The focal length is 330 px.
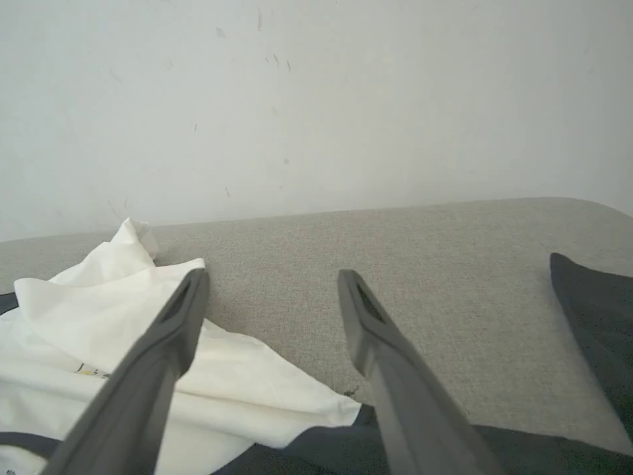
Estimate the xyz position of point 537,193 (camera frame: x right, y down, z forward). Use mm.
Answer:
(372, -74, 592)

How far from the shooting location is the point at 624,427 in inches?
7.60

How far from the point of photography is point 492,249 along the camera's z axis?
35.1 centimetres

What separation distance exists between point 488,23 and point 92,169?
707mm

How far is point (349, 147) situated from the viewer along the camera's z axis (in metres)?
0.560

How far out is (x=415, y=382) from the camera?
0.239 ft

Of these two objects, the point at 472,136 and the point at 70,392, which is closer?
the point at 70,392

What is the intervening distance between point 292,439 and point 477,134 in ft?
1.750

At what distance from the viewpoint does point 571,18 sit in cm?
46.2

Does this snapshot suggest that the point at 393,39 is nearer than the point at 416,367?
No

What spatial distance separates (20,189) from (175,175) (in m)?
0.368

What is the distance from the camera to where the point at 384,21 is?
467 millimetres

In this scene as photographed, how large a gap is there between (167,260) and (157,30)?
1.203ft

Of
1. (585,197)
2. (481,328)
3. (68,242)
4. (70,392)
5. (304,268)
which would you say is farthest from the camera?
(585,197)

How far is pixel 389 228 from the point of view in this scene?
1.331 ft

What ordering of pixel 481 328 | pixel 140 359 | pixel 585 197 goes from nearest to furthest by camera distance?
pixel 140 359 → pixel 481 328 → pixel 585 197

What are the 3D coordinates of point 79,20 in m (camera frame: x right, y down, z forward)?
(-0.374, -0.347, 0.459)

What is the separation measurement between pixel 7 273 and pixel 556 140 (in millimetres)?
838

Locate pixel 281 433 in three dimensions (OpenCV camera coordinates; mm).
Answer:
(-19, 104, 171)

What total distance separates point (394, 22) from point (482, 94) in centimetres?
17.2

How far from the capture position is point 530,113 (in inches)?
20.79

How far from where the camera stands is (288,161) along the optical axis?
57.4cm

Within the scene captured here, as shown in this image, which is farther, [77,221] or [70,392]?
[77,221]
